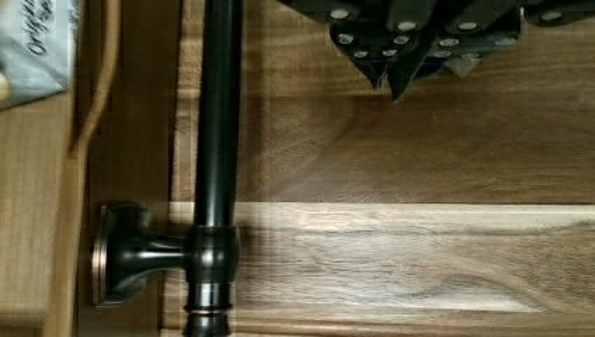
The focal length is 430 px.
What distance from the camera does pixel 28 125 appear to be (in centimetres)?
30.0

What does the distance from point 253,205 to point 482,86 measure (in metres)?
0.170

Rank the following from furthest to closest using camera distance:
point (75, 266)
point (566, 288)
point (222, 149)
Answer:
point (566, 288), point (222, 149), point (75, 266)

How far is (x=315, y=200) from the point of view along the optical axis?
11.25 inches

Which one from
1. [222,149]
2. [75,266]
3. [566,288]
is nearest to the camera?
[75,266]

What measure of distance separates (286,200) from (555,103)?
18.3 centimetres

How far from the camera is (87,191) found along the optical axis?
8.00 inches

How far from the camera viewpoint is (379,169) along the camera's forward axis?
0.284 meters

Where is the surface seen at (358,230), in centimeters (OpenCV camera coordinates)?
(3.5, 4.3, 28.0)

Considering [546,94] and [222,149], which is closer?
[222,149]

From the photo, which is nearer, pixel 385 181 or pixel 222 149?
pixel 222 149

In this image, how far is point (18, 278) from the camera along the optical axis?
0.284m

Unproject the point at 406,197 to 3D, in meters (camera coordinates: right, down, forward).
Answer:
(0.066, 0.021, 0.280)

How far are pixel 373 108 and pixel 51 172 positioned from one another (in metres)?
0.222

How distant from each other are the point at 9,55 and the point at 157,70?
9.0cm

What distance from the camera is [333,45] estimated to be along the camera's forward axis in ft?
0.983

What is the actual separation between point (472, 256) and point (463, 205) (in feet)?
0.104

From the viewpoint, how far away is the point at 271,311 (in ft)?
0.917

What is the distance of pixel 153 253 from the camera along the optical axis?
220 mm

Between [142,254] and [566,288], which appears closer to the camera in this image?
[142,254]

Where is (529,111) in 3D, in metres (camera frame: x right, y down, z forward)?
(0.145, -0.034, 0.279)

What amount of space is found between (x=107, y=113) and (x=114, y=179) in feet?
0.112

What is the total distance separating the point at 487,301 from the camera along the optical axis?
10.50 inches
